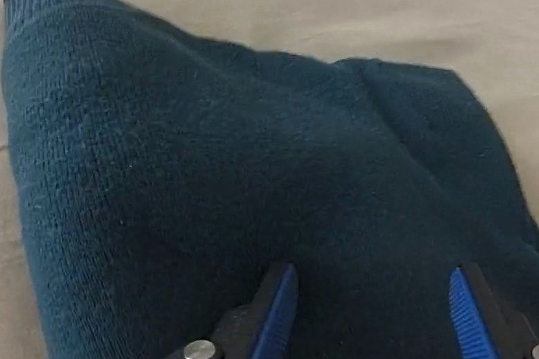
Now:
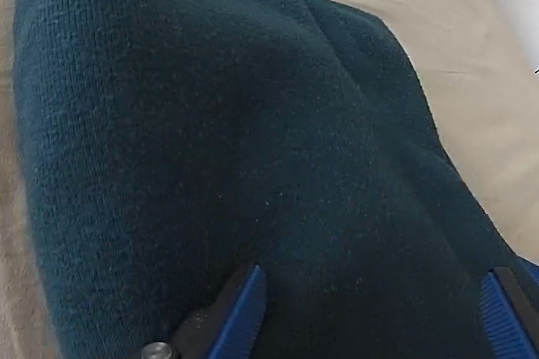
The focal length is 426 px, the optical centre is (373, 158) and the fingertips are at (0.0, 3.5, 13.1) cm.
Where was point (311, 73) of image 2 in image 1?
[372, 182]
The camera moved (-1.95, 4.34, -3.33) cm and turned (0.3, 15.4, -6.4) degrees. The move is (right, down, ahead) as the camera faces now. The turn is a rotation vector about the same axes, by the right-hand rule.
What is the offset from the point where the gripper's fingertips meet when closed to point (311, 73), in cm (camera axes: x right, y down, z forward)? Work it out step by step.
In image 1: (372, 182)
Lens distortion: small
With the camera's turn undone = (372, 182) rotated by (-0.3, -15.4, 6.4) degrees = (252, 178)
Parallax in y = 178 - 73 = 105 px
Pixels from centre = 178 - 158 = 20 px
Depth = (focal length * move down - pixels from centre * move ahead) / parallax = (426 * 4.34 - 20 * (-3.33)) / 105 = (1848.84 - (-66.6)) / 105 = 1915.44 / 105 = 18.2 cm
Right of the camera = (x - centre x) * depth / focal length = (311 - 373) * 18.2 / 426 = -2.6 cm
Down from the camera = (y - centre y) * depth / focal length = (73 - 158) * 18.2 / 426 = -3.6 cm
Offset = (right, down, depth) - fingertips = (-2.6, -3.6, 18.2) - (0.0, 3.5, 13.1) = (-2.6, -7.1, 5.1) cm
Between the fingers? no
